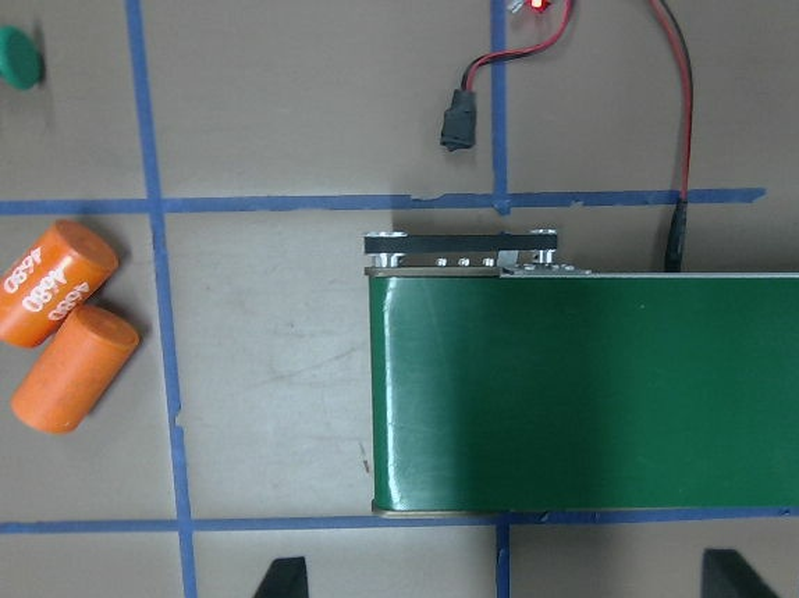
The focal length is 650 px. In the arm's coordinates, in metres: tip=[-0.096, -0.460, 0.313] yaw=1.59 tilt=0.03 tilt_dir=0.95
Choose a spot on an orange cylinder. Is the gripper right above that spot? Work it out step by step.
Orange cylinder: pixel (66, 264)
Going straight down, the gripper lands at: (462, 379)
Offset right in the image: about -0.253 m
Offset up in the image: about 0.074 m
Image right, in the arm's axes = (cos(yaw), sin(yaw)) = (cos(1.59), sin(1.59)) = (-0.019, 1.000)
Image up, in the arm's axes = (-sin(yaw), cos(yaw)) = (-1.000, -0.019)
Move = offset right * image right + offset up * image up = -0.253 * (-0.019, 1.000) + 0.074 * (-1.000, -0.019) = (-0.069, -0.254) m
Target = tip + move = (-0.096, -0.460) + (-0.069, -0.254) = (-0.165, -0.714) m
Length of the move = sqrt((-0.069)^2 + (-0.254)^2) = 0.263 m
Lined up (within 0.02 m)? 0.263 >= 0.02, so no
